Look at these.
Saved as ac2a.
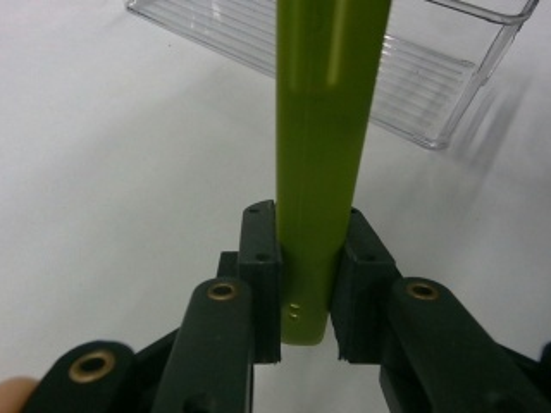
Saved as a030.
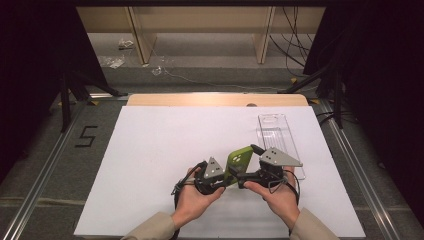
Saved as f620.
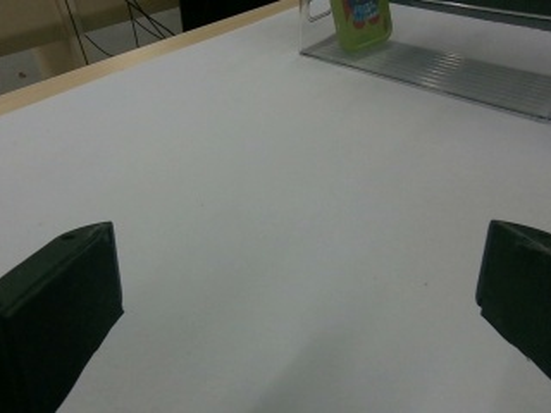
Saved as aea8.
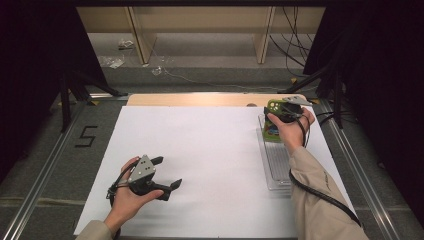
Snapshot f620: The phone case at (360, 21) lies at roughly 0.377 m from the camera.
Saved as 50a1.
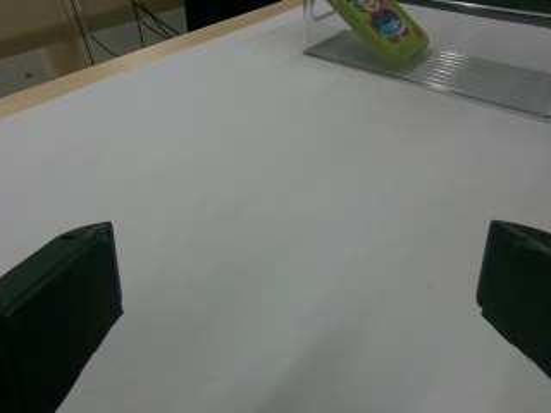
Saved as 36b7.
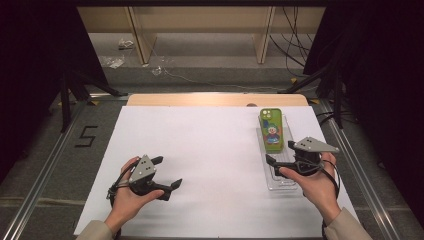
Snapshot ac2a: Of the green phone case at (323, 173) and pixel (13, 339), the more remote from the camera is pixel (13, 339).
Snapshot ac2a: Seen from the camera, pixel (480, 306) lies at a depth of 0.161 m.
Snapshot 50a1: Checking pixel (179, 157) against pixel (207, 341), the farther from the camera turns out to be pixel (179, 157).
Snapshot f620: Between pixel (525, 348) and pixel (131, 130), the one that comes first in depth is pixel (525, 348).
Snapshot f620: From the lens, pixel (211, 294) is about 0.187 m away.
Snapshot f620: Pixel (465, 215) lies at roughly 0.231 m from the camera.
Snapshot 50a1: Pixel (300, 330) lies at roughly 0.174 m from the camera.
